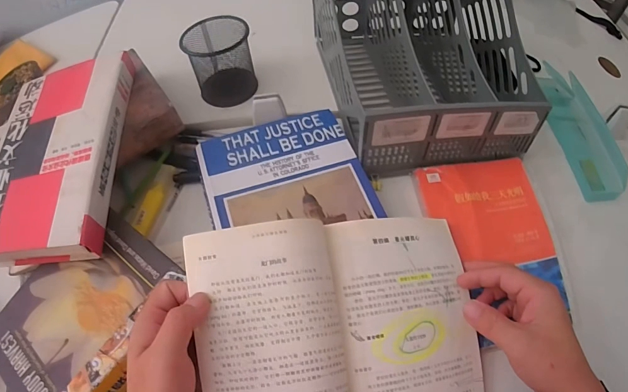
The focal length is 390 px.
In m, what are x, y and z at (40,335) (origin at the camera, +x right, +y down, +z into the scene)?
(-0.260, 0.130, 0.286)

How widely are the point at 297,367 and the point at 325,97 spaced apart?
0.362m

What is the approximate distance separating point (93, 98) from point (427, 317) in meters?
0.427

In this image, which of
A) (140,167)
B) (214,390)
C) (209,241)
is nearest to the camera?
(214,390)

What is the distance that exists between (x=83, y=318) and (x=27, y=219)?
0.389 ft

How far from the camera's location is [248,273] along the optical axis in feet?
0.946

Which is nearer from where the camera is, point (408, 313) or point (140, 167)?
point (408, 313)

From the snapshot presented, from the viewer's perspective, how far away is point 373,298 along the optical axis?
1.058ft

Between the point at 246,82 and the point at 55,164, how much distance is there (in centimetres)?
27.7

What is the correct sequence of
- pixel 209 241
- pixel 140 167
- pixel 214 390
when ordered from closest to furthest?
pixel 214 390
pixel 209 241
pixel 140 167

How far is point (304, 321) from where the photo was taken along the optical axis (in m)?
0.282

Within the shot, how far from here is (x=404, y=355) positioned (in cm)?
30.7

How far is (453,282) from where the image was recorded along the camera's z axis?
34.8cm

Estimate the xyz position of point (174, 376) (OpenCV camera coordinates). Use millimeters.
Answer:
(-90, 119, 222)

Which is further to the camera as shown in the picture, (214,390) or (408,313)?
(408,313)

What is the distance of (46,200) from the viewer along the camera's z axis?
320 millimetres

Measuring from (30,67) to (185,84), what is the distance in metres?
0.268

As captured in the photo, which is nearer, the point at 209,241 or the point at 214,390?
the point at 214,390

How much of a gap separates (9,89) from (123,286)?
0.414 metres

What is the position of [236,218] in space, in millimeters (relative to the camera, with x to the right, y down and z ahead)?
(-76, 22, 380)

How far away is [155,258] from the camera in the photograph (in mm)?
334

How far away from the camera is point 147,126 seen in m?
0.416

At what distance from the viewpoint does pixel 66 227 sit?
30.3cm
